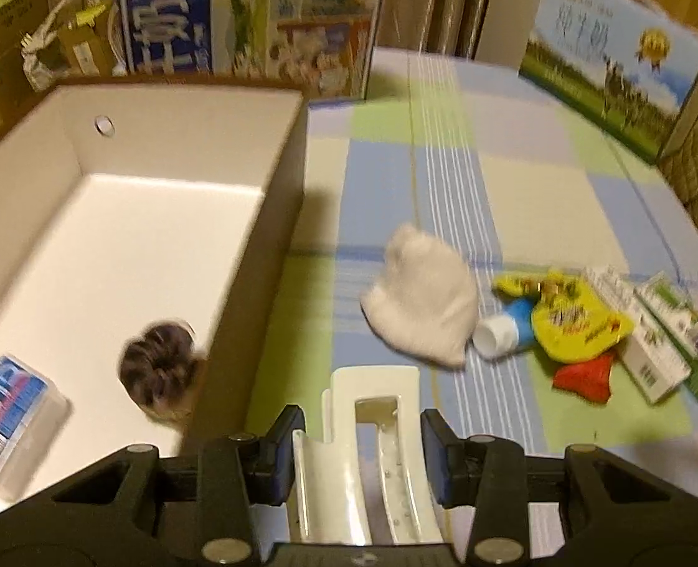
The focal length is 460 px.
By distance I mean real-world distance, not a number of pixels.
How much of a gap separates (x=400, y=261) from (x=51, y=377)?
0.267m

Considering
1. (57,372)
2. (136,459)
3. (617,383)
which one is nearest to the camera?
(136,459)

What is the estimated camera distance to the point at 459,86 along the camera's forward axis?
625mm

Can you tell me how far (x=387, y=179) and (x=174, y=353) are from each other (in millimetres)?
280

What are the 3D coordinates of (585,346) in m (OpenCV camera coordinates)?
(0.177, 0.046, 0.315)

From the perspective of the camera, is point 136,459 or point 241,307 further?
point 241,307

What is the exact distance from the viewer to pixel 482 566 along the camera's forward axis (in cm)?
5.4

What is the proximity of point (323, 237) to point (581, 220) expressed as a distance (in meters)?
0.278

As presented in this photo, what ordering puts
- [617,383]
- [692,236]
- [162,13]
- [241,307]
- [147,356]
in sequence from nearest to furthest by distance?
[241,307] → [147,356] → [617,383] → [162,13] → [692,236]

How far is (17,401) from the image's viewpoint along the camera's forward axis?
0.233 m

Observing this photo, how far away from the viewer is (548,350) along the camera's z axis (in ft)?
1.024

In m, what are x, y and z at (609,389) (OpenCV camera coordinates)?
(0.192, 0.077, 0.299)

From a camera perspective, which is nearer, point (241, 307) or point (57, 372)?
point (241, 307)

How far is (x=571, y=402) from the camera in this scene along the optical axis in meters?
0.309

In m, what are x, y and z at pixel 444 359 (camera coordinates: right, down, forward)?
(0.066, 0.052, 0.314)

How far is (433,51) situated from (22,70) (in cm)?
127.6

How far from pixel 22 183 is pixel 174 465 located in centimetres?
36.5

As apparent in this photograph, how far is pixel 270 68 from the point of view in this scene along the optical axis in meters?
0.473

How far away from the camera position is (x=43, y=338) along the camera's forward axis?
30.1cm

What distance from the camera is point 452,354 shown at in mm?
313

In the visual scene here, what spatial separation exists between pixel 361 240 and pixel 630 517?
1.149ft

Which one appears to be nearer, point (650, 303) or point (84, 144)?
point (650, 303)

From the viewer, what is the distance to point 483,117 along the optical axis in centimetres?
56.9
